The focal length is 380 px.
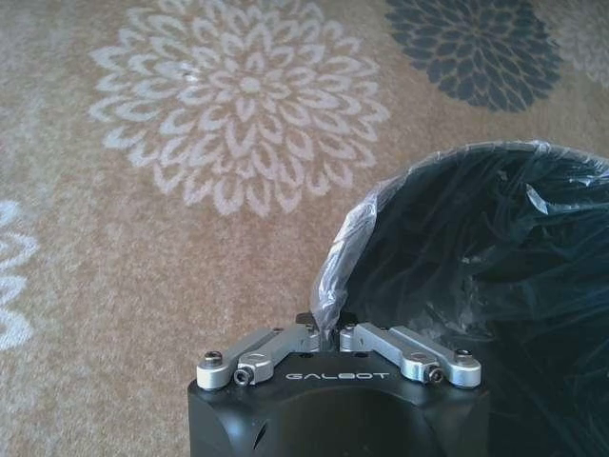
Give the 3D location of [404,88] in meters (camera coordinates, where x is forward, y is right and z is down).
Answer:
(0.645, 0.170, -0.252)

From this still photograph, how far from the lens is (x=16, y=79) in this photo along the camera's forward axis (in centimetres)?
50.7

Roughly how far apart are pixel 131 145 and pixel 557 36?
85.9 centimetres

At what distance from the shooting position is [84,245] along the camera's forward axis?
1.487 feet

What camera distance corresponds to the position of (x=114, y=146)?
50.3 cm

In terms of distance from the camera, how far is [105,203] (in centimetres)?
47.6

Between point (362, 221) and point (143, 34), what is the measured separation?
56.1cm

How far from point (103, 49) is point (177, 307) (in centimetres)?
40.1

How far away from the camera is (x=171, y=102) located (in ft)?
1.784

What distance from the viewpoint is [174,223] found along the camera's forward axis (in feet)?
1.590

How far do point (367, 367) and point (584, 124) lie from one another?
0.806 metres

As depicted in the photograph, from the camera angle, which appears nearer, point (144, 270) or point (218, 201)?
point (144, 270)

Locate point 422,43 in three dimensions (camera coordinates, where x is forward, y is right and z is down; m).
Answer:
(0.691, 0.216, -0.354)

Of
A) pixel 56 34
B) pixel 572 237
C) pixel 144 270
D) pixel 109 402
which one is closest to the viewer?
pixel 572 237

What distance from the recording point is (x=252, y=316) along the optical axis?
1.526 ft

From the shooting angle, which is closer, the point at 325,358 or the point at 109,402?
the point at 325,358

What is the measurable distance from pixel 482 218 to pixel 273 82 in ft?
1.475

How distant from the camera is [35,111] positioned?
49.8 cm

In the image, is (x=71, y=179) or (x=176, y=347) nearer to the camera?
(x=176, y=347)

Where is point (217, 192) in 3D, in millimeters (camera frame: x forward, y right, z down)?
(510, -121, -56)

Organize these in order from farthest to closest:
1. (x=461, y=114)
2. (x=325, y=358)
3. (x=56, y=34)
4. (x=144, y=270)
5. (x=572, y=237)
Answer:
(x=461, y=114), (x=56, y=34), (x=144, y=270), (x=572, y=237), (x=325, y=358)

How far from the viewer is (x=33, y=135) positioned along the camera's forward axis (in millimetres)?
486

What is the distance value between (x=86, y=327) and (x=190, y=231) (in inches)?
6.36
